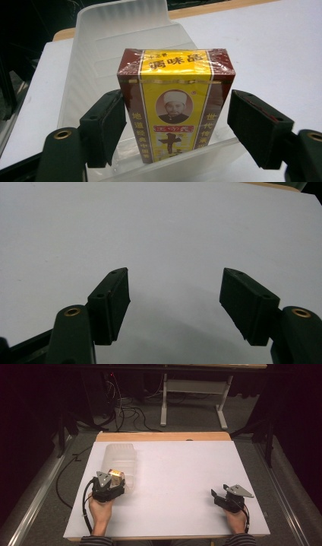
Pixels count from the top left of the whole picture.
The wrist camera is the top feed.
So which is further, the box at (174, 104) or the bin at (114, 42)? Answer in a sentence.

Comparing how far the box at (174, 104) and the bin at (114, 42) are from the camera, the farther is the bin.

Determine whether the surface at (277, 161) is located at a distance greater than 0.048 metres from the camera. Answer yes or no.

yes

